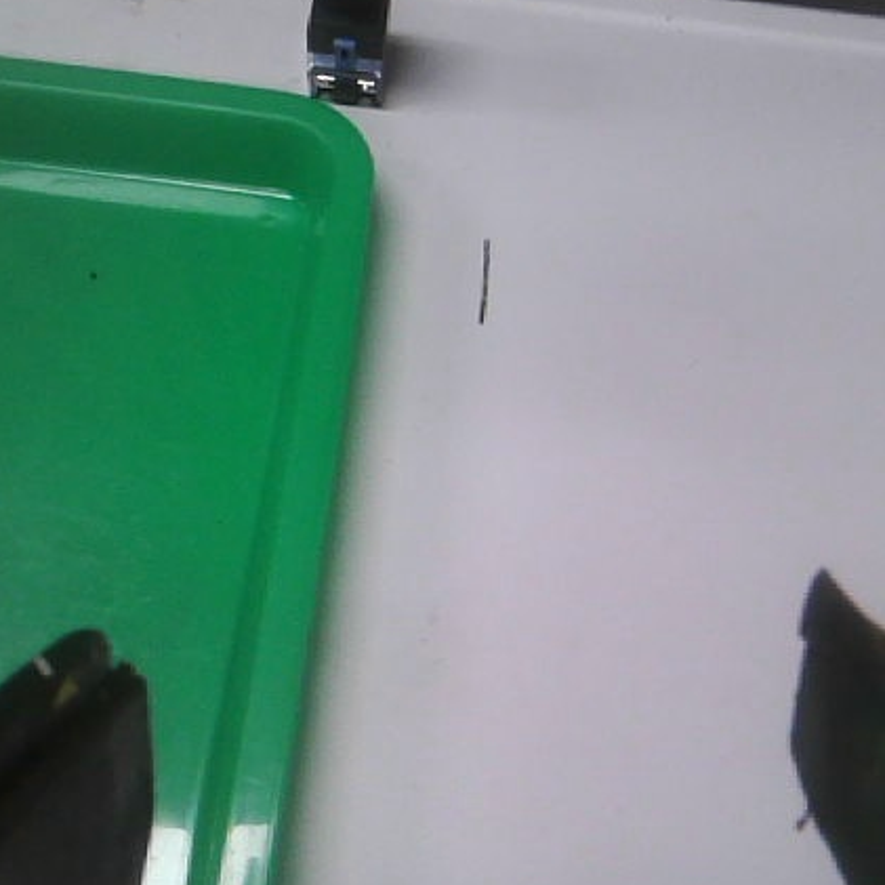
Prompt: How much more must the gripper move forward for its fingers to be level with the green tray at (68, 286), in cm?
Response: ~25.4 cm.

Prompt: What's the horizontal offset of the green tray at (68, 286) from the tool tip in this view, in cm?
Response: Left by 13.5 cm.

